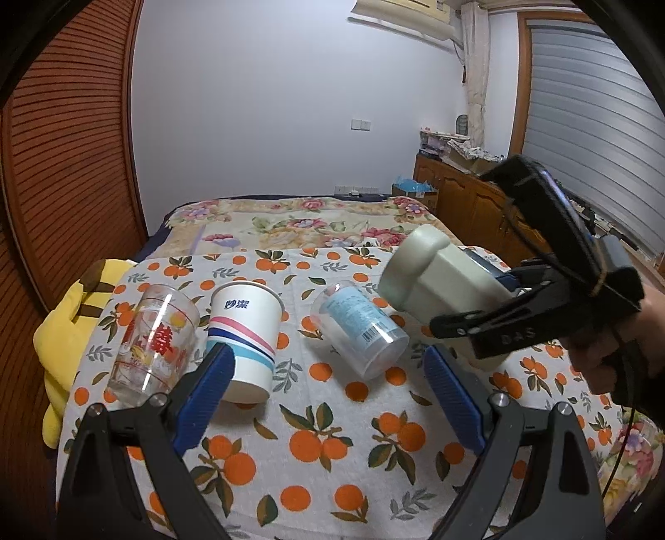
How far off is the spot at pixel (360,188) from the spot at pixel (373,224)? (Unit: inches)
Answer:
Around 46.2 in
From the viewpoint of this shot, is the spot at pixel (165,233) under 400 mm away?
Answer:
No
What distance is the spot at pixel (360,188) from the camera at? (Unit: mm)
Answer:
Around 2216 mm
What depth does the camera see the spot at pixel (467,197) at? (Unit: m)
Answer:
Around 1.580 m
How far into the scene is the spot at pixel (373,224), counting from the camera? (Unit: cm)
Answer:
Around 118.2 cm
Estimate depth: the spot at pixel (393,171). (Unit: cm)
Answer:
Around 218.1 cm
